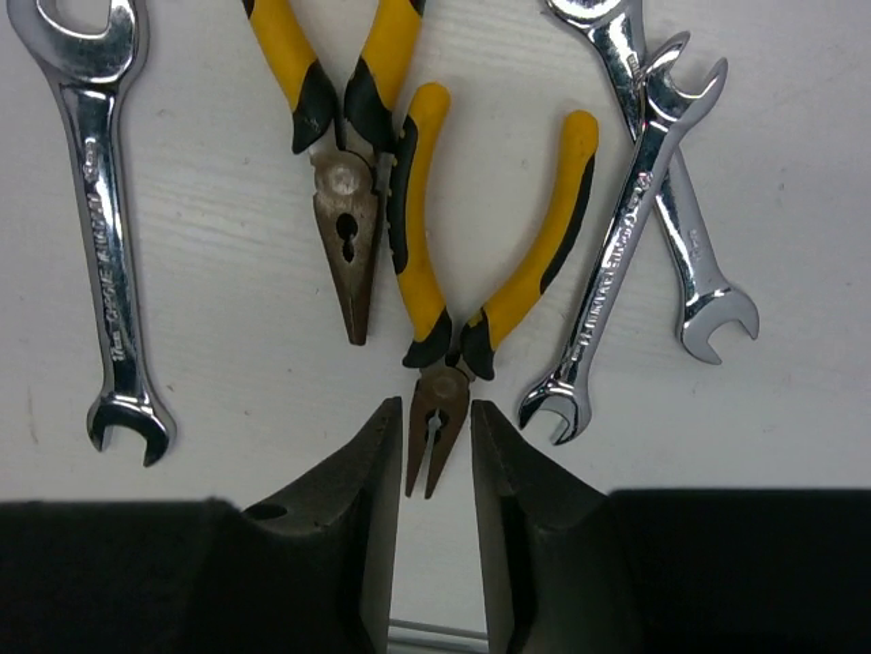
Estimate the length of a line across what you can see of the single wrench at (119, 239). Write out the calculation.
True size ≈ 15.8 cm
Edge pixels: (80, 32), (161, 458)
Size in pixels = √((161 - 80)² + (458 - 32)²) = 434 px
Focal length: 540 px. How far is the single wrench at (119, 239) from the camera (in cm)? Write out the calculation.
Depth = focal length · true size / size in pixels = 540 · 15.8 / 434 = 19.7 cm
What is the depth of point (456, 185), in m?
0.182
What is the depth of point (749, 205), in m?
0.183
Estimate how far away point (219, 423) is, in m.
0.221
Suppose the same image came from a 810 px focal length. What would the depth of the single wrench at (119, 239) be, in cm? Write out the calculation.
Depth = focal length · true size / size in pixels = 810 · 15.8 / 434 = 29.5 cm
